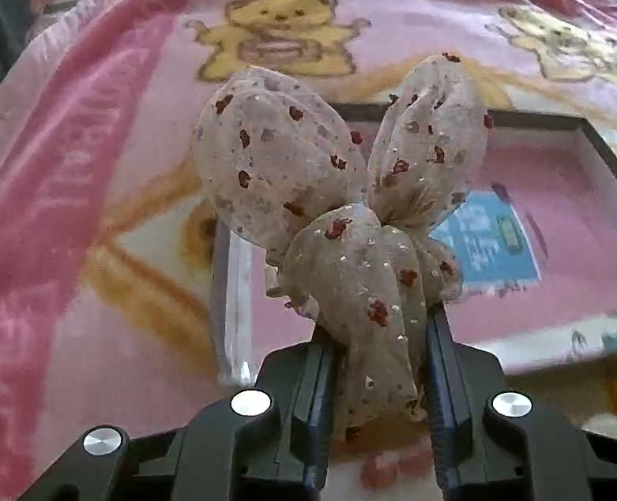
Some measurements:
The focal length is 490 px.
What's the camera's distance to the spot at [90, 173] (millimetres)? 357 mm.
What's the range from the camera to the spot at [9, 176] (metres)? 0.349 m.
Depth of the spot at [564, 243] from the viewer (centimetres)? 31.9 cm.
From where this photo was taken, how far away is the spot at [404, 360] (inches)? 3.8 in.
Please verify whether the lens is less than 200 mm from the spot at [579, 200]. No.
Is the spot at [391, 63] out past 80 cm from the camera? No.
